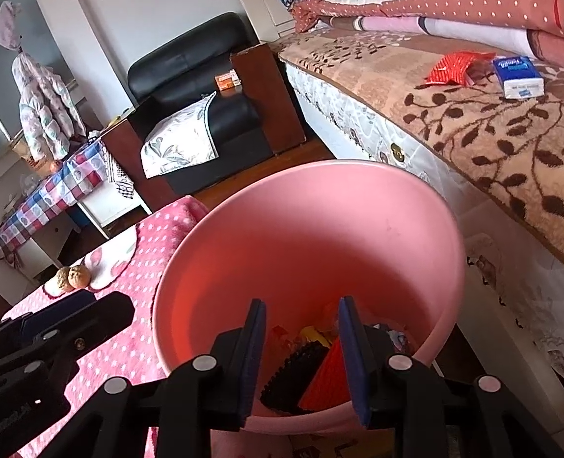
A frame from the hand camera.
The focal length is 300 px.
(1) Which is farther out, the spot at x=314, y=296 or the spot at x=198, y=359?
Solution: The spot at x=314, y=296
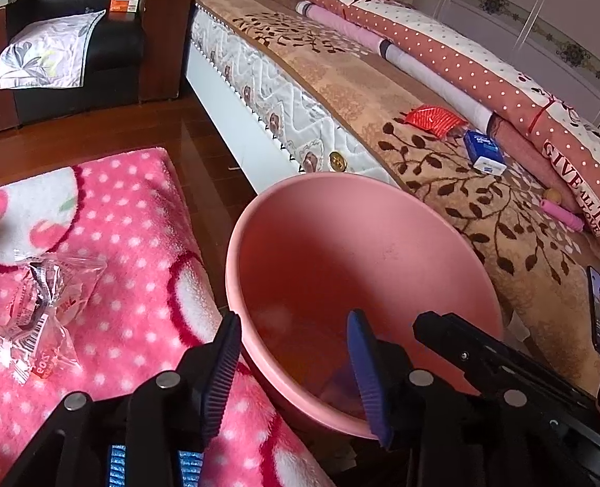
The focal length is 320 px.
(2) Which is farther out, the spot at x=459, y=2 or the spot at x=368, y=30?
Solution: The spot at x=459, y=2
